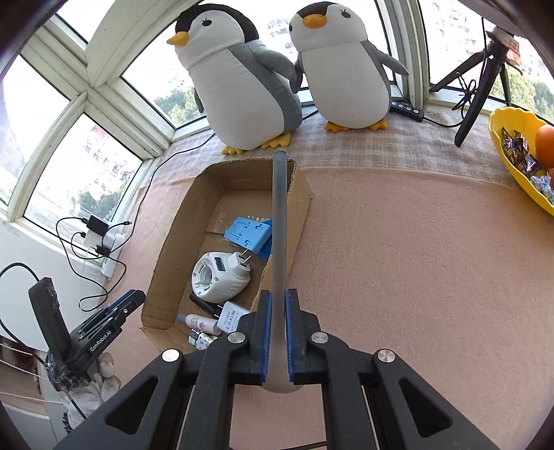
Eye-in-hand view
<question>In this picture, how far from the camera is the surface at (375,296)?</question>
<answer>The camera is separated from the surface at (375,296) by 19.7 centimeters.</answer>
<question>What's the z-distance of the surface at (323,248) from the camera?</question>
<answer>The estimated depth of the surface at (323,248) from the camera is 24.3 centimeters.</answer>
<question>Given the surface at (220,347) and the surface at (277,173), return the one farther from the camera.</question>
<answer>Of the surface at (220,347) and the surface at (277,173), the one farther from the camera is the surface at (277,173).</answer>
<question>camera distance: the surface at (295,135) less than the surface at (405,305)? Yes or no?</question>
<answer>no</answer>
